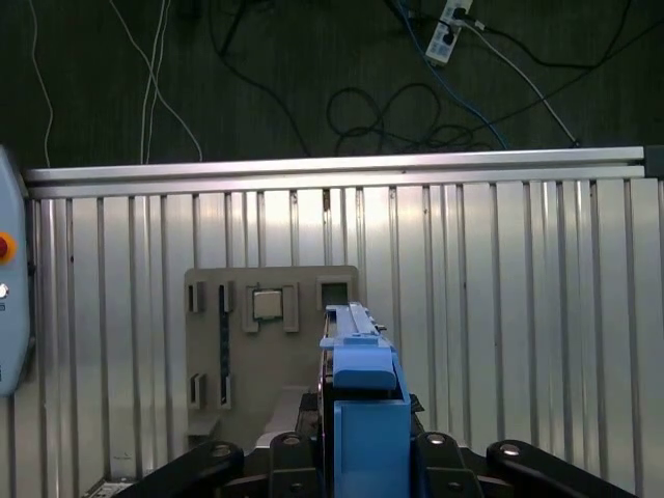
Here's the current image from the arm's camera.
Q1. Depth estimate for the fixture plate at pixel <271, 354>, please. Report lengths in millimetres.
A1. 487mm

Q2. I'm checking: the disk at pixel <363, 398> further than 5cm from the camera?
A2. Yes

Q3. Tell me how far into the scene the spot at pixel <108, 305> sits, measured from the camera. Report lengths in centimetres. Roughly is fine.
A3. 50cm

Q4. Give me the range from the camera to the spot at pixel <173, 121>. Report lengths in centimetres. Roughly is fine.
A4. 136cm

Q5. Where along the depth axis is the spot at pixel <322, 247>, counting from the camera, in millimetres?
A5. 497mm

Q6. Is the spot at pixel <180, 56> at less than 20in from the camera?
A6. No

